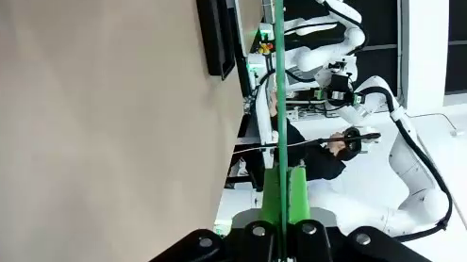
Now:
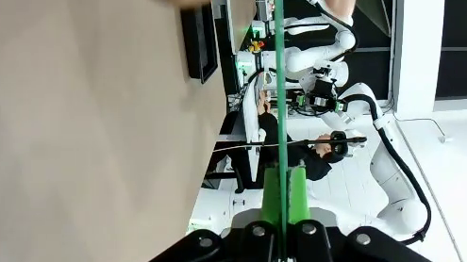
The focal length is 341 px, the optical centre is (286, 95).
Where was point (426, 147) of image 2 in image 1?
[438, 142]
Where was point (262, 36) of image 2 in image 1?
[271, 38]
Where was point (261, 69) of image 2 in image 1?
[272, 70]
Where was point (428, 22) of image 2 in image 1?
[434, 16]
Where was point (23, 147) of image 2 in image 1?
[54, 140]
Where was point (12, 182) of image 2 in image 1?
[44, 177]
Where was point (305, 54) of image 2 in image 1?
[315, 53]
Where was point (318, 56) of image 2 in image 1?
[328, 54]
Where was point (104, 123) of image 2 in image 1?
[133, 118]
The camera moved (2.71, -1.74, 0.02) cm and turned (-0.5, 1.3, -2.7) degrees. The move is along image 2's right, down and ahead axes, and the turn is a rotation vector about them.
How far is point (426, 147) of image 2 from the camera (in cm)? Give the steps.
Match in image 1: (438, 142)
Lens distortion: too large to triangulate
Depth by eye ≈ 419.3 cm
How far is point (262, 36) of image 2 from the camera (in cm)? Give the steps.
Match in image 1: (271, 38)
Lens distortion: small
Corrected for the turn = (271, 38) rotated by (0.5, -1.3, 2.7) degrees = (266, 34)
Shift in x = 266 - 262 = 4 px, too small to triangulate
Depth by eye ≈ 252.5 cm
